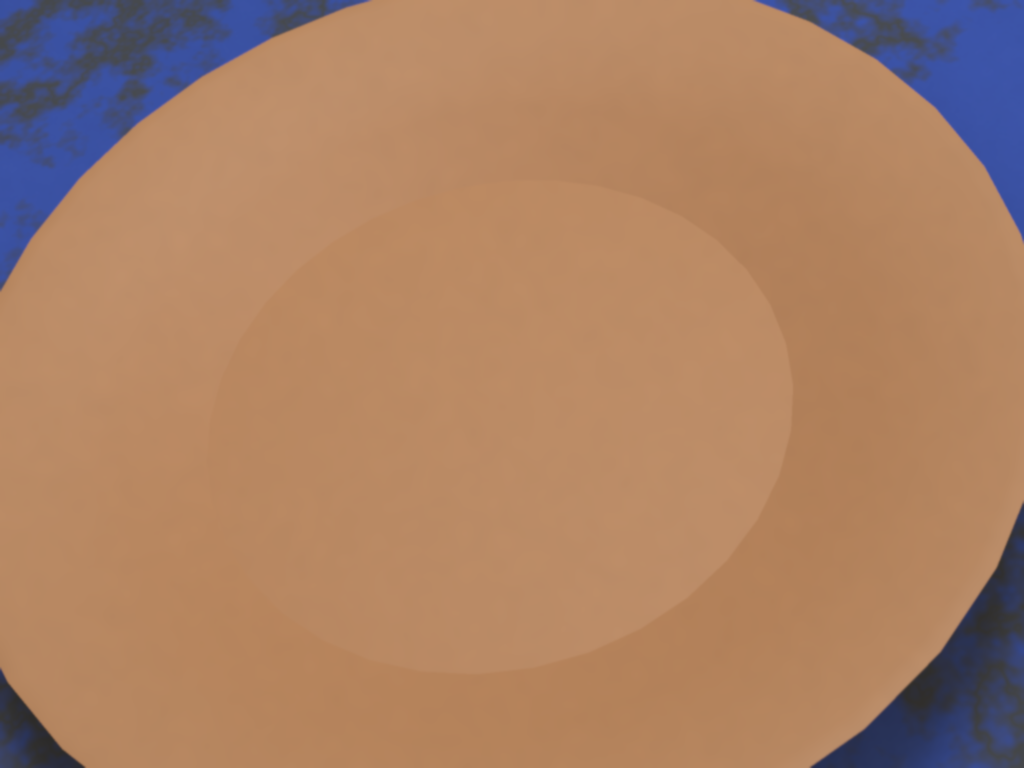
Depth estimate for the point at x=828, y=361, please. 287 millimetres
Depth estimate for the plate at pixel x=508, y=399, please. 297 millimetres
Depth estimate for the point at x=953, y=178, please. 289 millimetres
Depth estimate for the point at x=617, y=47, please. 326 millimetres
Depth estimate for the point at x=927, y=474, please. 263 millimetres
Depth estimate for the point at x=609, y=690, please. 258 millimetres
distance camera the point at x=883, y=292 288 millimetres
